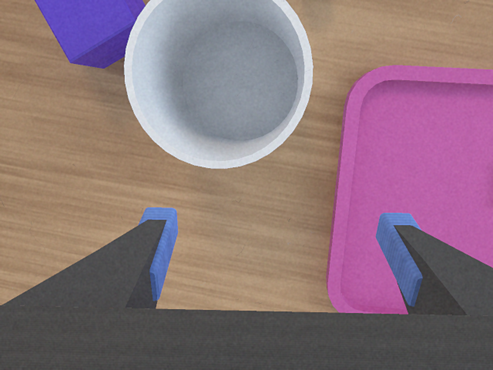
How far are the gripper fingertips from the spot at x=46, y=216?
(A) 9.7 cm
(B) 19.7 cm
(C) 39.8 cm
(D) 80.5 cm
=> (B) 19.7 cm
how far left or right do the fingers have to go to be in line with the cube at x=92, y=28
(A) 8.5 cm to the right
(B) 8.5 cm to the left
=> (B) 8.5 cm to the left
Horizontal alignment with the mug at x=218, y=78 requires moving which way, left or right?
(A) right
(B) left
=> (B) left
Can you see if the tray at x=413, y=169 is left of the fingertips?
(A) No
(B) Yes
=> (A) No
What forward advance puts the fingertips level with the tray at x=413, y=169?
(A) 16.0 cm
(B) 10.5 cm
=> (B) 10.5 cm
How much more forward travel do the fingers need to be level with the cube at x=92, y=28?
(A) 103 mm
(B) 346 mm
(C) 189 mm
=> (A) 103 mm
